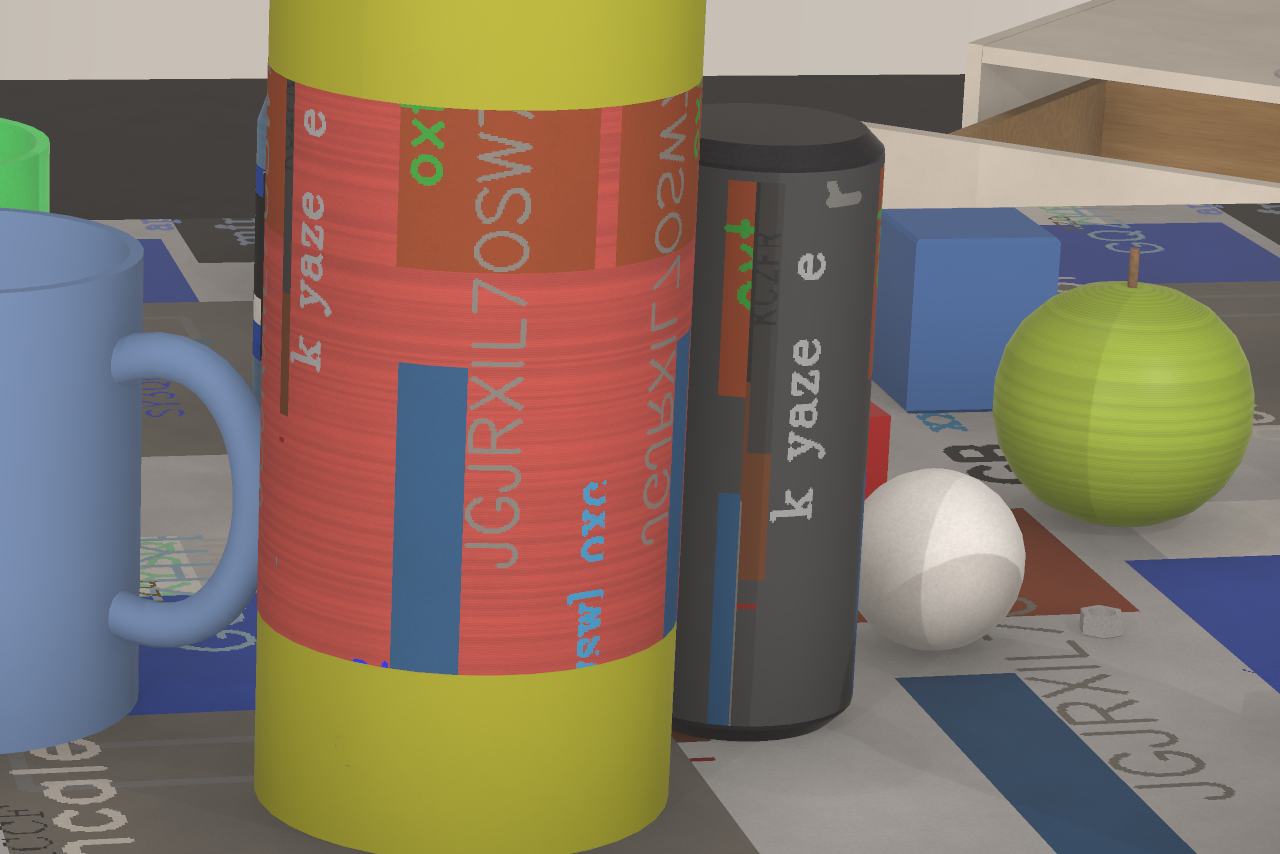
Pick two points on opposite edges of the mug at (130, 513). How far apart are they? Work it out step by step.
Real span ≈ 10.5 cm
Endpoints: (130, 235), (130, 711)
Apparent span = 711 − 235 = 476 px
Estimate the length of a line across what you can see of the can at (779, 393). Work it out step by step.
Real span ≈ 13.9 cm
Endpoints: (763, 740), (794, 106)
Apparent span = √((794 − 763)² + (740 − 106)²) = 635 px
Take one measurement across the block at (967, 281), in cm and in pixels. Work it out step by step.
Real span ≈ 6.0 cm
Endpoints: (960, 411), (972, 208)
Apparent span = √((972 − 960)² + (411 − 208)²) = 203 px
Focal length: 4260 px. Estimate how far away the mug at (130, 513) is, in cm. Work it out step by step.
Distance = focal length × real span ÷ apparent span = 4260 × 10.5 ÷ 476 = 94.0 cm
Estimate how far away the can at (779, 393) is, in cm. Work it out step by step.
Distance = focal length × real span ÷ apparent span = 4260 × 13.9 ÷ 635 = 93.3 cm
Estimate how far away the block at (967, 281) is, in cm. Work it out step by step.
Distance = focal length × real span ÷ apparent span = 4260 × 6.0 ÷ 203 = 125.9 cm
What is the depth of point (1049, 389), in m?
1.081
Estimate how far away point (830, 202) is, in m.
0.905
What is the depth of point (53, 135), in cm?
524.1
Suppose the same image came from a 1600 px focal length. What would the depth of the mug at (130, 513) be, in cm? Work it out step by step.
Distance = focal length × real span ÷ apparent span = 1600 × 10.5 ÷ 476 = 35.3 cm
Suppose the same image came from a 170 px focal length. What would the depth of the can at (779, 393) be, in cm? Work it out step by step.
Distance = focal length × real span ÷ apparent span = 170 × 13.9 ÷ 635 = 3.7 cm
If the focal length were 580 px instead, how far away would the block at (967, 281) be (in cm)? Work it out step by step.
Distance = focal length × real span ÷ apparent span = 580 × 6.0 ÷ 203 = 17.1 cm
